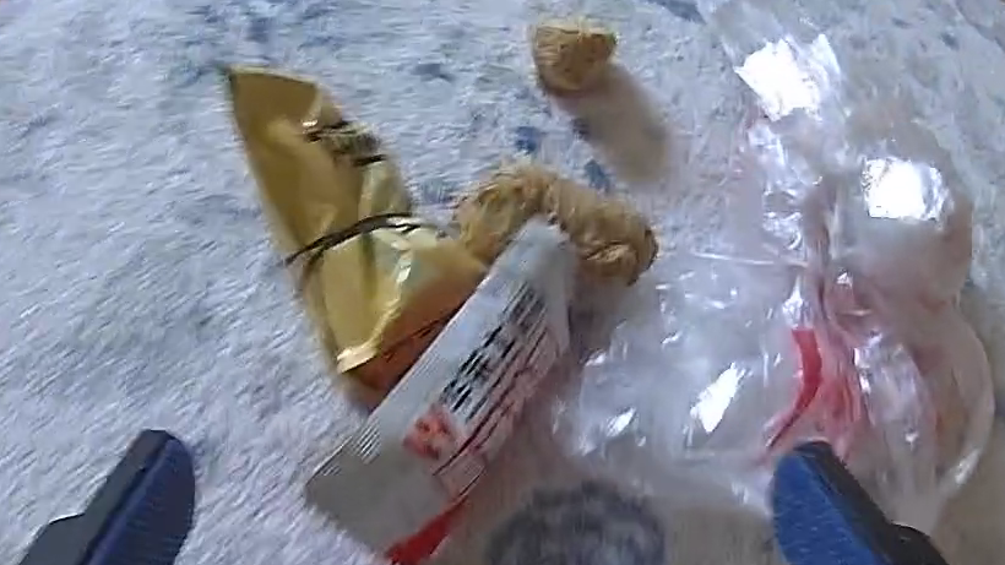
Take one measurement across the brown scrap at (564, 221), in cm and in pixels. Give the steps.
Actual span ≈ 4.6 cm
Endpoints: (456, 205), (654, 235)
Span in the image = √((654 − 456)² + (235 − 205)²) = 200 px
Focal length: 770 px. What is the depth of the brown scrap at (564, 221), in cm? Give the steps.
Depth = focal length × actual span ÷ span in the image = 770 × 4.6 ÷ 200 = 17.7 cm
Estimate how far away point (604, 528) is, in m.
0.155
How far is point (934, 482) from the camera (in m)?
0.138
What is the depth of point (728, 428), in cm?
14.5
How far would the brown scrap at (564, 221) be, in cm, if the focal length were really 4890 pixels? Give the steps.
Depth = focal length × actual span ÷ span in the image = 4890 × 4.6 ÷ 200 = 112.5 cm
